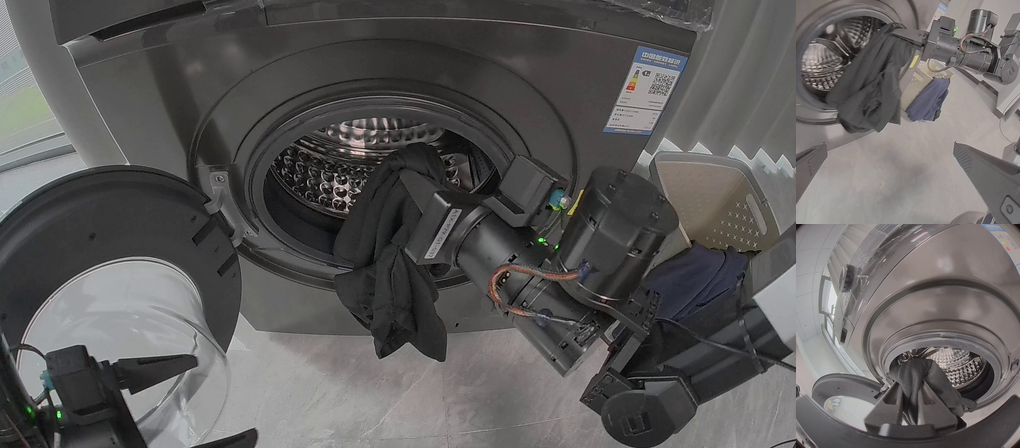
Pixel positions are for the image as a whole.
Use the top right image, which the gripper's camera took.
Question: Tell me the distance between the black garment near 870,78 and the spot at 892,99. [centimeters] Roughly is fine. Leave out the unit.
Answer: 7

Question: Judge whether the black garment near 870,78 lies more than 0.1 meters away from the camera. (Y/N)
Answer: Y

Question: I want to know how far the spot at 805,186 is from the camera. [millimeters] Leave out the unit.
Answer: 69

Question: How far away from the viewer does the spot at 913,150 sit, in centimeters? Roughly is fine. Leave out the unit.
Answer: 83

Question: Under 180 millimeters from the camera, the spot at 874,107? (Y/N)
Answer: N

